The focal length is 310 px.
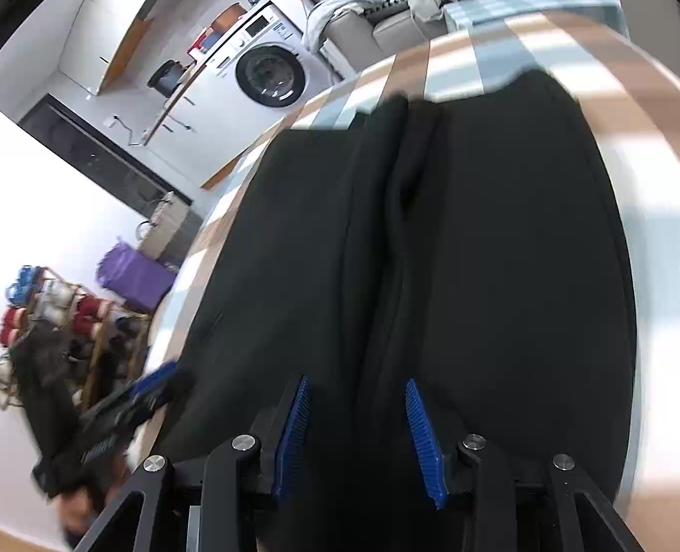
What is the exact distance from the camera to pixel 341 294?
152mm

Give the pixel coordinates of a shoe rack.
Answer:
(59, 325)

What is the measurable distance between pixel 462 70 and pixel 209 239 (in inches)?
17.98

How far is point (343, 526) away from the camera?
9.9 cm

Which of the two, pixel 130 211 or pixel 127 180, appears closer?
pixel 130 211

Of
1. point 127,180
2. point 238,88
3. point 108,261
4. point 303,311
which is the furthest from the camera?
point 127,180

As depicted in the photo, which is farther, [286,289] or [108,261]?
[108,261]

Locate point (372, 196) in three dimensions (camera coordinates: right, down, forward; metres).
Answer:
(0.018, -0.046, 0.170)

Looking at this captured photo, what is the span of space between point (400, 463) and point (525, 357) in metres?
0.066

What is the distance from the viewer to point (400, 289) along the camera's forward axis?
0.146 meters

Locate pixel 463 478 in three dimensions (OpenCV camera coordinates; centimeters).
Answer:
(3.0, 4.8, 5.8)

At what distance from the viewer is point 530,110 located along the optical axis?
161 millimetres

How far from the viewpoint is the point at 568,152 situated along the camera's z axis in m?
0.130

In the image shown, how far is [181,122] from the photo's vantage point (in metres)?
2.140

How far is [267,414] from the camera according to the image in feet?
0.288

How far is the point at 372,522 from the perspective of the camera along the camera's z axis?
0.096 m

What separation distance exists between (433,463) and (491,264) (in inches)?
3.75

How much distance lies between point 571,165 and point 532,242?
61 mm
